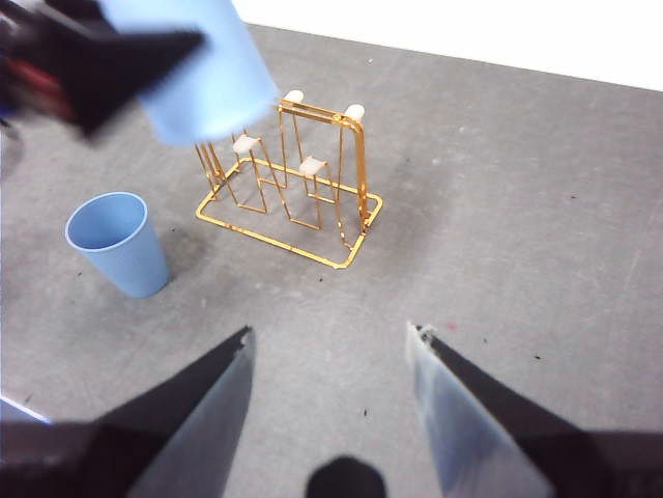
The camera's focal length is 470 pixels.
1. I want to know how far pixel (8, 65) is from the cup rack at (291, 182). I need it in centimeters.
43.7 centimeters
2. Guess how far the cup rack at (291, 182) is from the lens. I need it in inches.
25.8 inches
